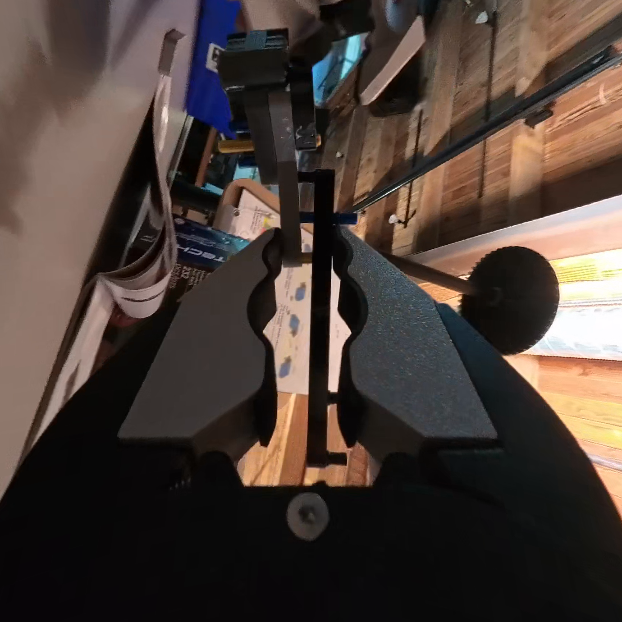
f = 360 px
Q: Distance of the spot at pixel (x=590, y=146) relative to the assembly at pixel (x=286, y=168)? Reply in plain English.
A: The segment joining the assembly at pixel (x=286, y=168) and the spot at pixel (x=590, y=146) has a length of 3630 millimetres.
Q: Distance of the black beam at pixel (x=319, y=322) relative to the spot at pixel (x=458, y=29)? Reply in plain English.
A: The segment joining the spot at pixel (x=458, y=29) and the black beam at pixel (x=319, y=322) has a length of 5937 millimetres.
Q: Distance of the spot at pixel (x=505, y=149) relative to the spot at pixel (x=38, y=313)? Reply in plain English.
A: The segment joining the spot at pixel (x=38, y=313) and the spot at pixel (x=505, y=149) has a length of 4241 millimetres.
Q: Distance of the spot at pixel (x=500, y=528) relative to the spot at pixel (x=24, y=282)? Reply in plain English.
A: The segment joining the spot at pixel (x=24, y=282) and the spot at pixel (x=500, y=528) has a length of 141 millimetres.
